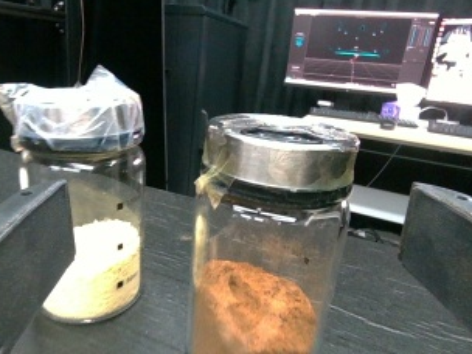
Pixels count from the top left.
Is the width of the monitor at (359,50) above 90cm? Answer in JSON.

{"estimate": false}

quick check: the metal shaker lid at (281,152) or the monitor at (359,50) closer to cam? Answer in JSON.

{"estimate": "metal shaker lid"}

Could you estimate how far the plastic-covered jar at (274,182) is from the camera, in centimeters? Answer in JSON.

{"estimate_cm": 10}

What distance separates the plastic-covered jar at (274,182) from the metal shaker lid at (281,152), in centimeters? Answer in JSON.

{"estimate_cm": 1}

